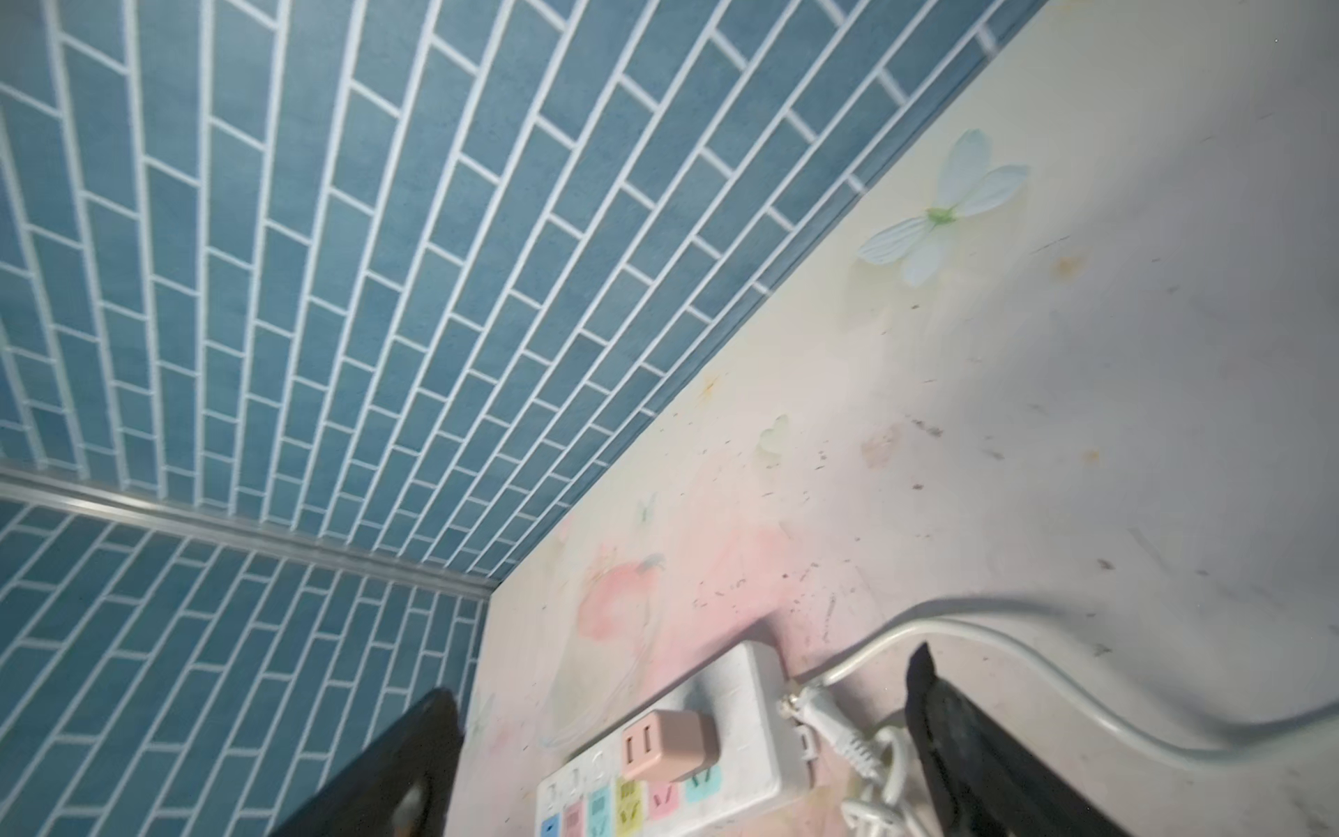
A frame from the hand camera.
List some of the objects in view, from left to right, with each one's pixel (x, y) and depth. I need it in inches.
pink plug adapter: [662, 745], 10.8 in
white power strip: [762, 766], 10.4 in
white cable: [879, 810], 8.8 in

